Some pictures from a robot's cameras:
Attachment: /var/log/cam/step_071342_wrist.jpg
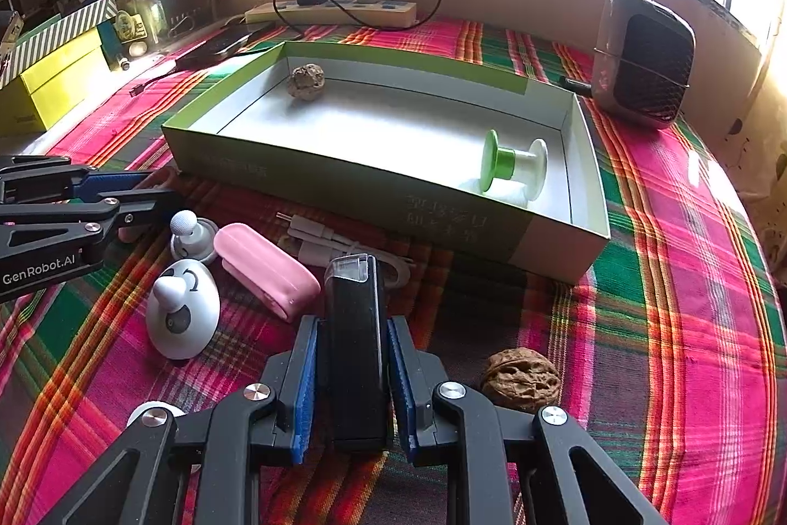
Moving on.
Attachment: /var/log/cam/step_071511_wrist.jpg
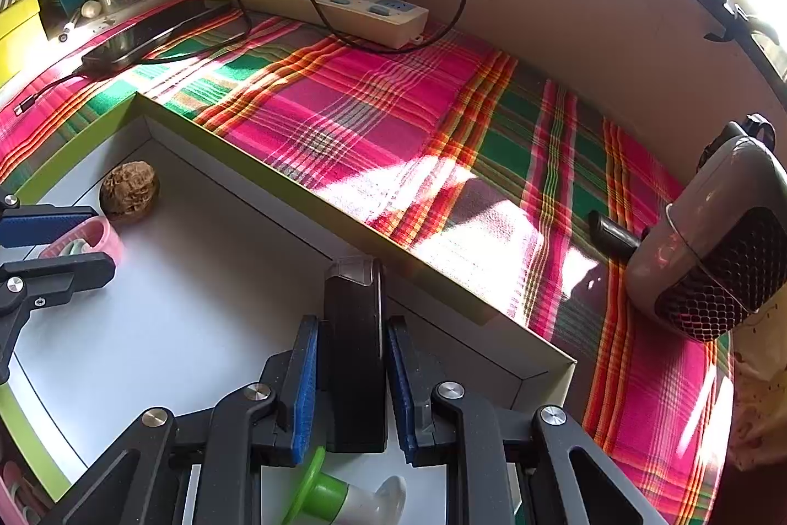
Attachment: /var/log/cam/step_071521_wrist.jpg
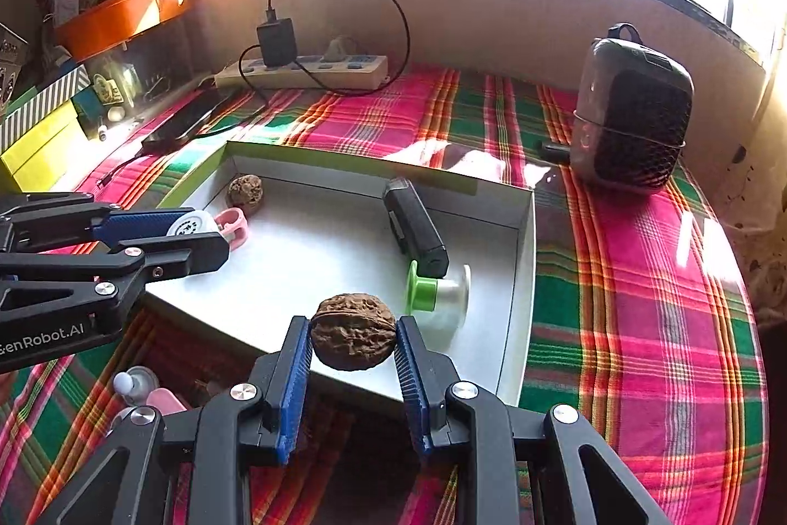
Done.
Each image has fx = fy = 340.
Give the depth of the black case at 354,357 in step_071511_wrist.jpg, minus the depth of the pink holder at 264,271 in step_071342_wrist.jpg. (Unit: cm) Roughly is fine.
-2
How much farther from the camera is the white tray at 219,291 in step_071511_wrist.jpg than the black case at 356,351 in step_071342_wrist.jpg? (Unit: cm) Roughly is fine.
3
